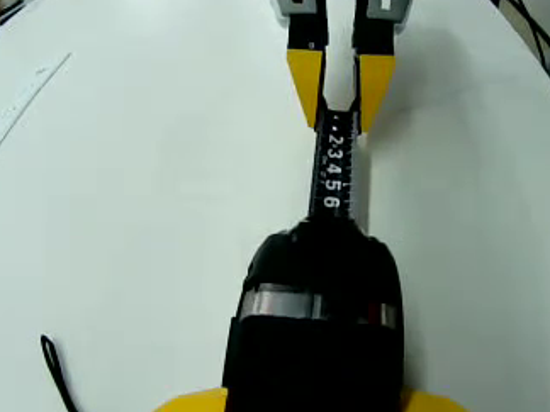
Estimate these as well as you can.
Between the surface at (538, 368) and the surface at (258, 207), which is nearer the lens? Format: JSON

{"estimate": "surface at (538, 368)"}

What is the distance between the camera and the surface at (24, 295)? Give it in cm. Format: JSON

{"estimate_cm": 19.4}

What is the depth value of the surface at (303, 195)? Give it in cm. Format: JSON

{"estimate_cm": 20.9}

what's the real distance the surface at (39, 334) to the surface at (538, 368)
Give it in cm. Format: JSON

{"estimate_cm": 28.1}

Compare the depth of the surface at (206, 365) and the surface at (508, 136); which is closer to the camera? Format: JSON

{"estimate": "surface at (206, 365)"}

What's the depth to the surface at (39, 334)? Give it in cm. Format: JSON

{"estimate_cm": 17.7}

